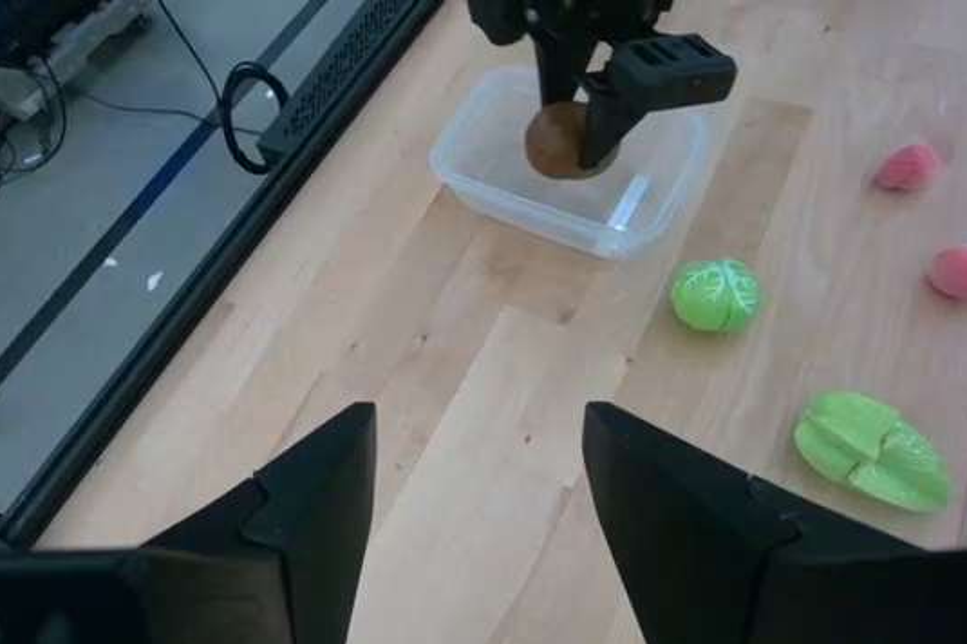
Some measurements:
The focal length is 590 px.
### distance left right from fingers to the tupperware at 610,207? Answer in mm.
122 mm to the right, more or less.

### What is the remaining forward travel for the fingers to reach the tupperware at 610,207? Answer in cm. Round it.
Looks like 34 cm.

